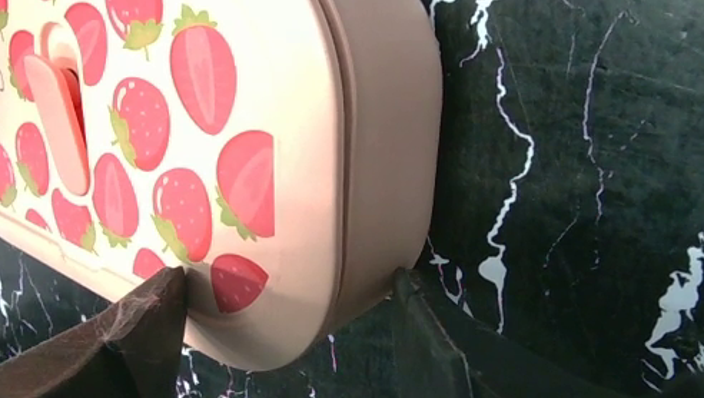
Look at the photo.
- Next: point [298, 22] or point [490, 372], which is closer to the camera?
- point [490, 372]
- Which has the lower depth value, point [16, 352] or point [166, 27]?
- point [166, 27]
- From the camera, how far is point [435, 169]?
- around 143 millimeters
- Say the depth of point [213, 350].
- around 145 millimeters
